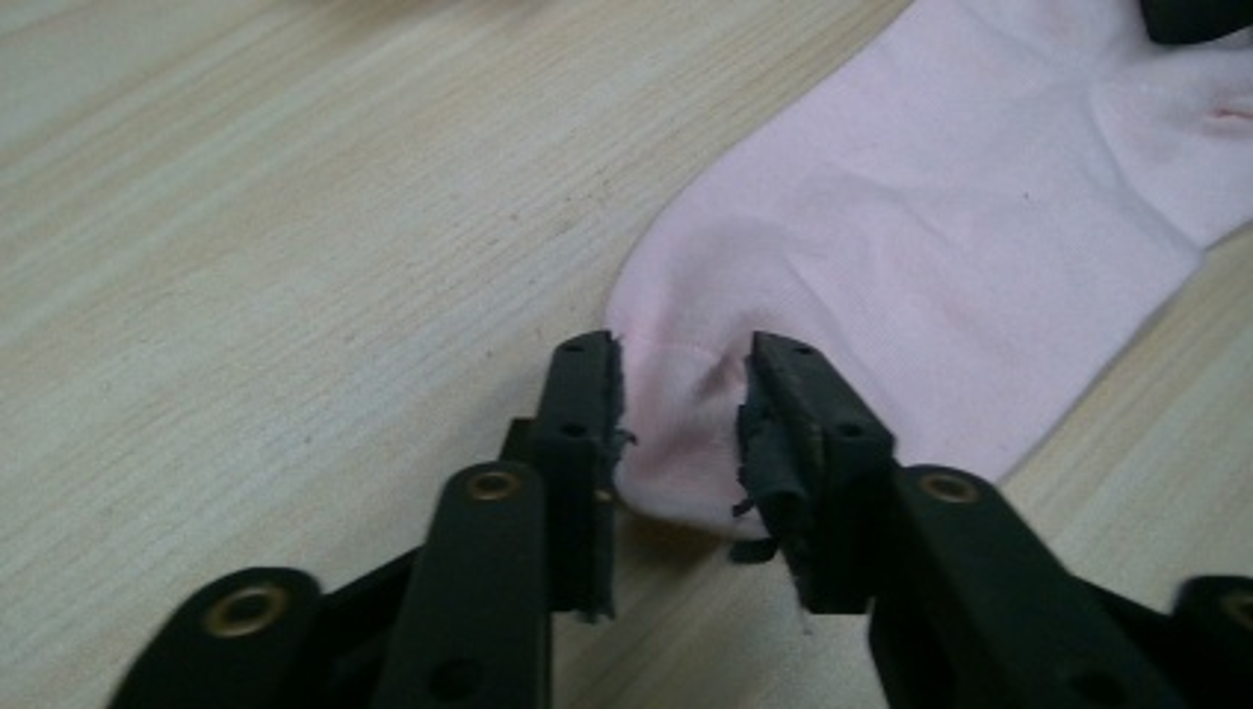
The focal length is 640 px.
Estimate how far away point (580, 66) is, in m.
0.14
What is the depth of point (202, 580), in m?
0.10
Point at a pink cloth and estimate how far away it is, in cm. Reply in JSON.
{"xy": [956, 225], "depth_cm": 11.5}
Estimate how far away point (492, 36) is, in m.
0.14
